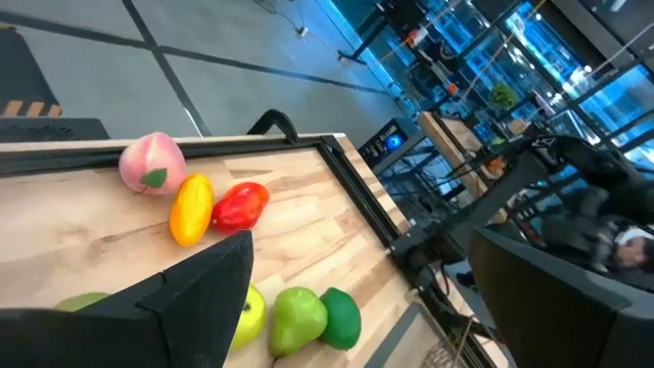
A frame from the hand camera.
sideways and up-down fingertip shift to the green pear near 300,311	Left 4.9 cm, down 24.4 cm
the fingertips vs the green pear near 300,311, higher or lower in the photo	Higher
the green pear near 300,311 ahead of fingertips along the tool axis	25.4 cm
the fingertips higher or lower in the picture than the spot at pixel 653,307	Higher
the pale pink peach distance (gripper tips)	38.4 cm
